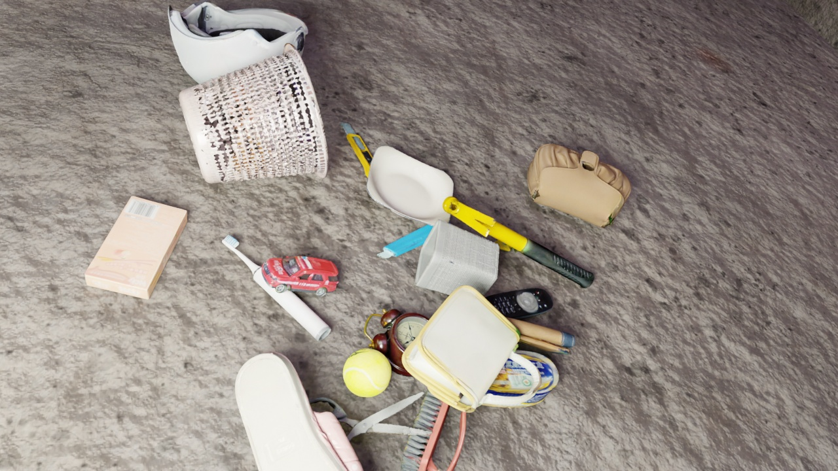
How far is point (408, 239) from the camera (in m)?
1.026
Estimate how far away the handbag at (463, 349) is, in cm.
82.9
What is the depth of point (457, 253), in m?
0.936
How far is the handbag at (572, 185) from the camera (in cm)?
120.1
